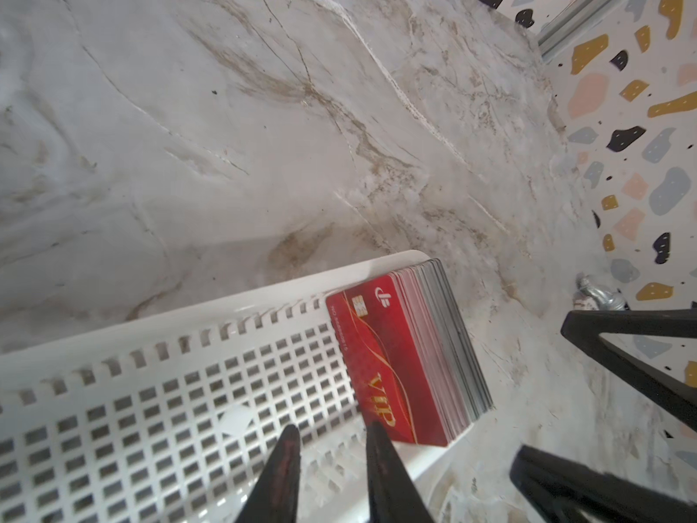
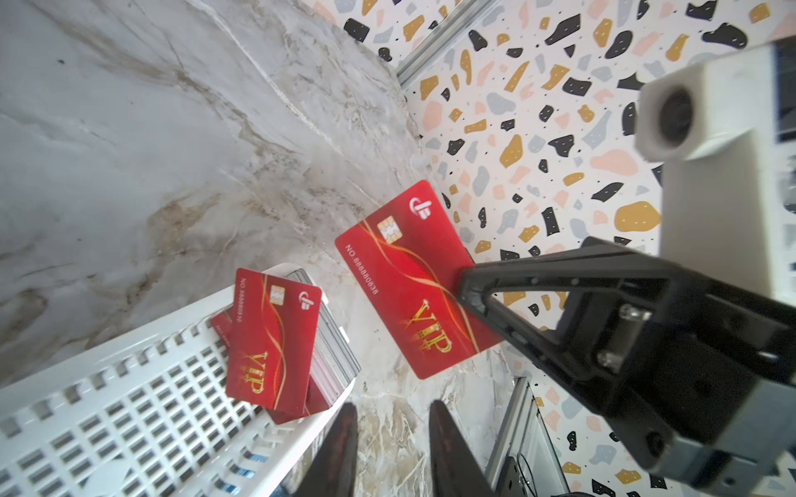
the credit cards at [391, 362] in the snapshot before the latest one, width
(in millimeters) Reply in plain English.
Close to 74 mm.
